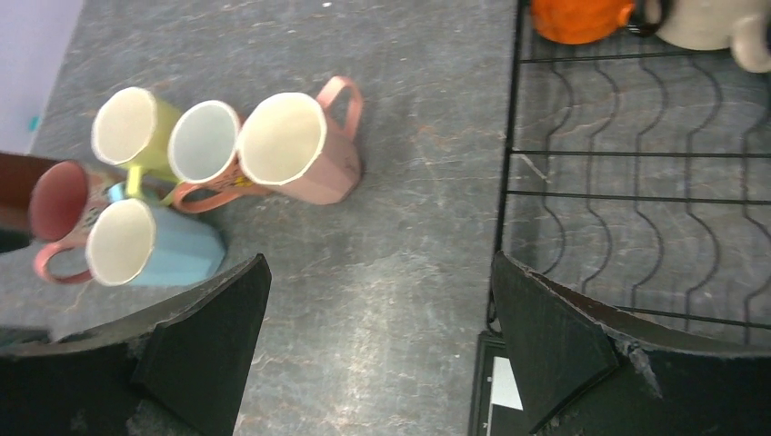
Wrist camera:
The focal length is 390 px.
> How far does the arm still need to advance before the fingertips are even with the yellow-handled mug at <135, 120>?
24.8 cm.
> How much farther forward along the gripper's pointing direction is the peach-handled mug at <298, 156> than the fingertips?
18.7 cm.
> Sideways adjustment for the peach-handled mug at <298, 156>?
7.5 cm to the left.
> Tell me the sideways distance I'd have to cover to line up with the yellow-handled mug at <135, 120>.
25.2 cm to the left.
